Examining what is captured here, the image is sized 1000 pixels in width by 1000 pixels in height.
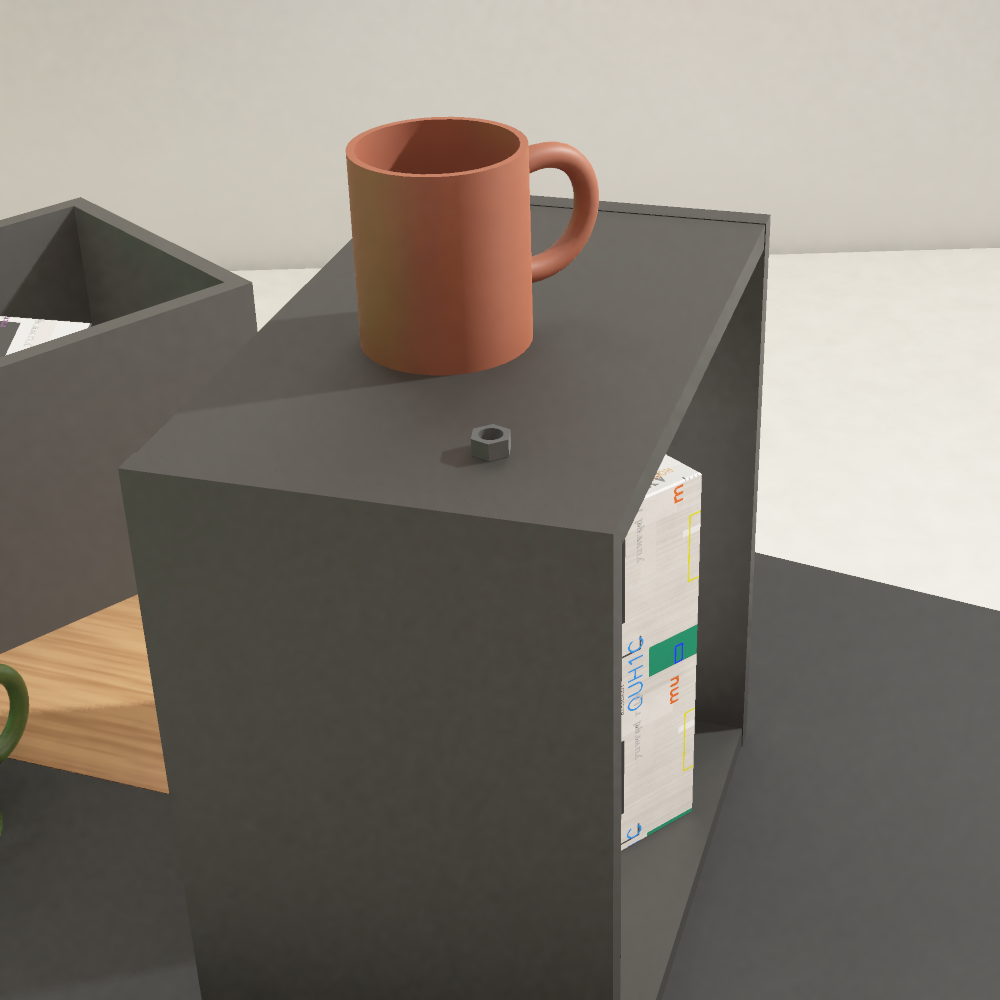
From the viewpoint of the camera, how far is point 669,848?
84.2cm

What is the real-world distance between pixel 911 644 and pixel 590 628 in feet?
1.531

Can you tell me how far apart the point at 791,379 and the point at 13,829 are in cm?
263.4

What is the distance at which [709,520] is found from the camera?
0.865 m

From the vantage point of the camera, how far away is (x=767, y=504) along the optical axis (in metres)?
2.970

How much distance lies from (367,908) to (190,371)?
44.5 cm

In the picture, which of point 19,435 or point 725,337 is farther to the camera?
point 19,435

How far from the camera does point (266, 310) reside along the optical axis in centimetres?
372.3

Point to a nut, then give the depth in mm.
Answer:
[490,442], 602 mm

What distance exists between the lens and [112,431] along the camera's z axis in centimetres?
101.4

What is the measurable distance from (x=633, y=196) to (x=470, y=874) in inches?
129.48

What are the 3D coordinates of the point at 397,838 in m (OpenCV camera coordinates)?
(-0.037, 0.123, 0.653)

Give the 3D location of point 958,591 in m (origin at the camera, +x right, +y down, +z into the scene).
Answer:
(0.698, 0.139, 2.726)

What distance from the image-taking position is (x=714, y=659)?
35.60 inches

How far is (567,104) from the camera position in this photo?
3729 millimetres

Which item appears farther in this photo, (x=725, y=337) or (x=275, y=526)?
(x=725, y=337)

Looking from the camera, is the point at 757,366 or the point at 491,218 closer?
the point at 491,218

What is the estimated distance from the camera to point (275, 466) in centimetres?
60.6
